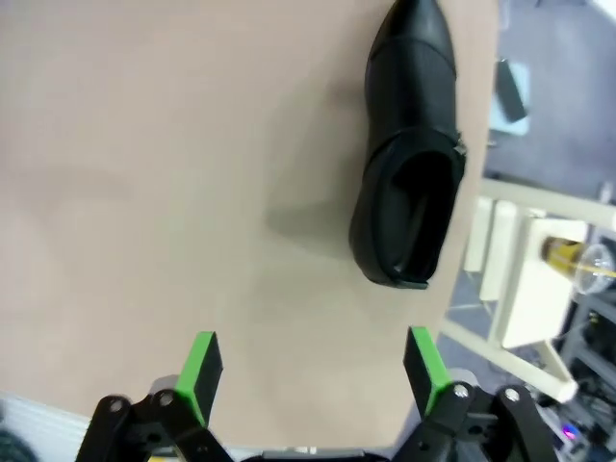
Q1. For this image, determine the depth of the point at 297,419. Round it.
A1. 0.40 meters.

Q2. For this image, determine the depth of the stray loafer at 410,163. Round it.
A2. 0.23 meters.

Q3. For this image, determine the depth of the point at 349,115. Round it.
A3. 0.30 meters.

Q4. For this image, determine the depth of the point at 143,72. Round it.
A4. 0.27 meters.

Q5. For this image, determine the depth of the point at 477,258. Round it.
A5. 1.16 meters.

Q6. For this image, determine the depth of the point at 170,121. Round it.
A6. 0.29 meters.

